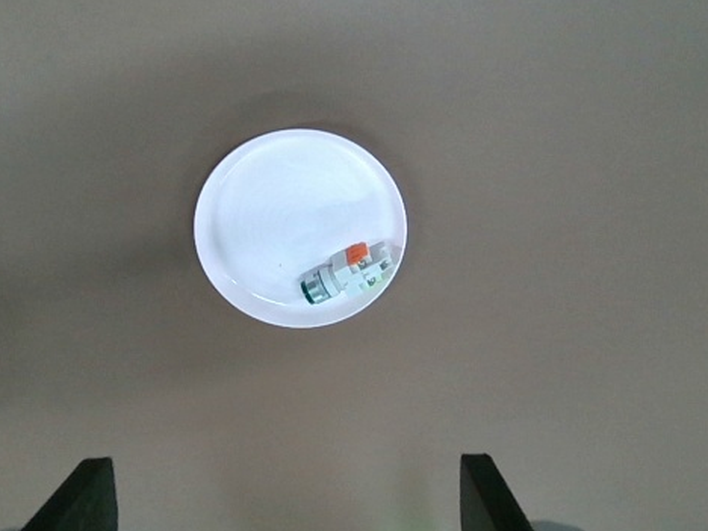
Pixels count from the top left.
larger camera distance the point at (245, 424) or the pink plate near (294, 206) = The point at (245, 424).
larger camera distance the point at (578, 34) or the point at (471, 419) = The point at (471, 419).
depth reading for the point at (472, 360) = 595mm.
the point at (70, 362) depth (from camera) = 563mm.
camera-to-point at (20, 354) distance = 556mm.
